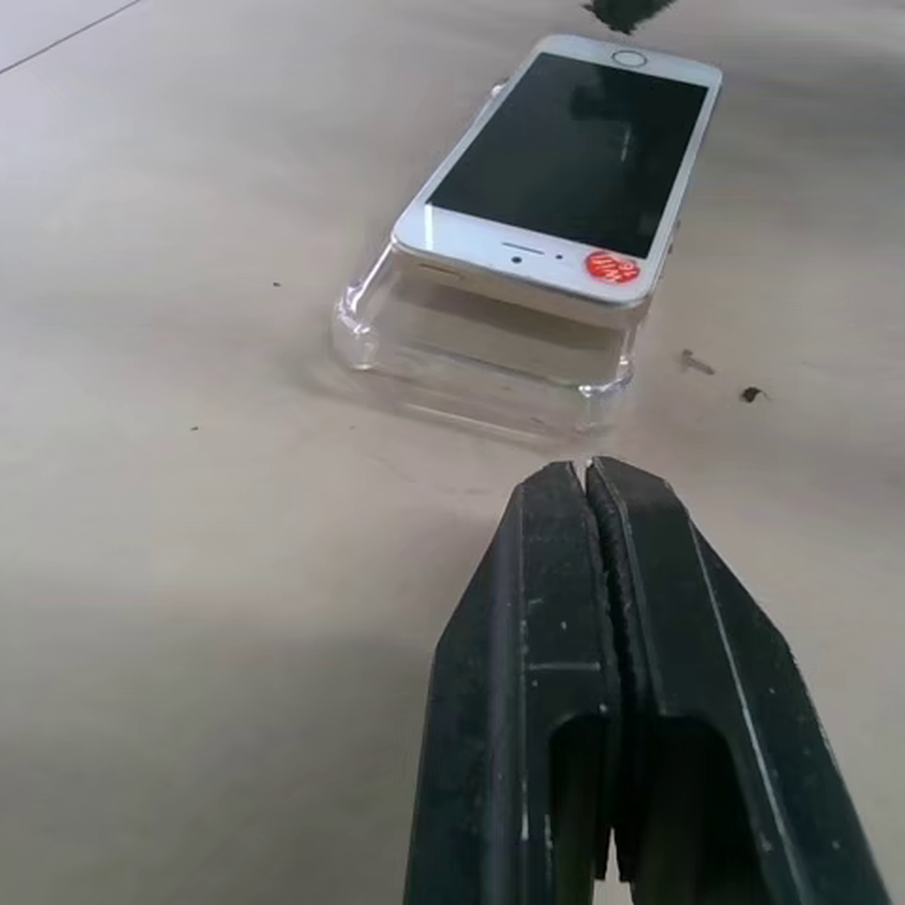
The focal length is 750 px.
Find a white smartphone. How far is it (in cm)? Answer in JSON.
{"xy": [545, 212], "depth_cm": 15.7}
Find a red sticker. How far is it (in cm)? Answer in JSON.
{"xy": [604, 264], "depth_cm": 14.8}
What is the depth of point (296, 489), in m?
0.120
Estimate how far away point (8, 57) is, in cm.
20.6
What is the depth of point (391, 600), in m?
0.107
